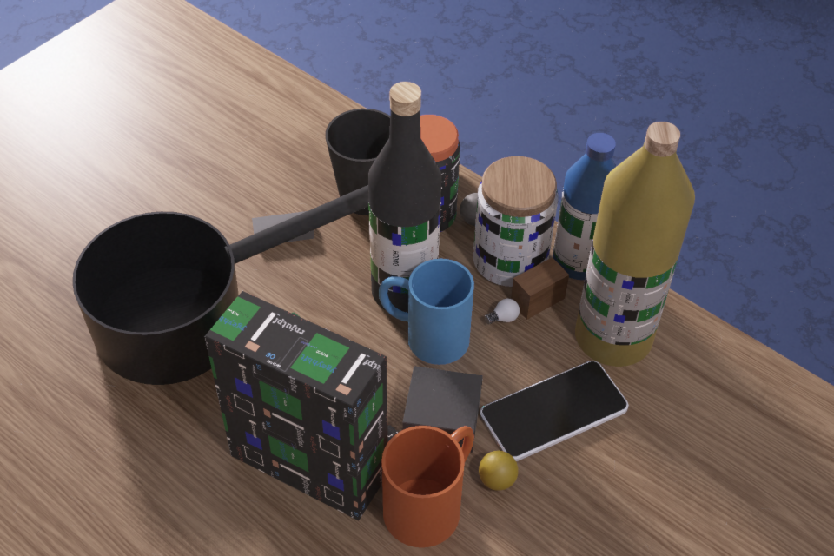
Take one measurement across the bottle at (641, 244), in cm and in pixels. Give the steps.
Physical span ≈ 8.5 cm
Edges: (594, 233), (678, 254)
Apparent span = sqrt((678 - 594)^2 + (254 - 233)^2) = 87 px
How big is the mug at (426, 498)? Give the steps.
Physical span ≈ 12.0 cm
Edges: (426, 547), (428, 427)
Apparent span = sqrt((428 - 426)^2 + (547 - 427)^2) = 120 px
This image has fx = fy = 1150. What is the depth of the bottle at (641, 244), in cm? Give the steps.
Distance = focal length * physical span / apparent span = 1150 * 8.5 / 87 = 112.4 cm
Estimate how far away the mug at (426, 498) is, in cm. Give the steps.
Distance = focal length * physical span / apparent span = 1150 * 12.0 / 120 = 115.0 cm
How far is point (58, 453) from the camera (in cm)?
118.4
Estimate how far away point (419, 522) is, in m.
1.08
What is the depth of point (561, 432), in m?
1.20
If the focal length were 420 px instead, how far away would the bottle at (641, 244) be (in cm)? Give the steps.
Distance = focal length * physical span / apparent span = 420 * 8.5 / 87 = 41.0 cm
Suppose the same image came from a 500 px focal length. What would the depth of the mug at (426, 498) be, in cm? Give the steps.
Distance = focal length * physical span / apparent span = 500 * 12.0 / 120 = 50.0 cm
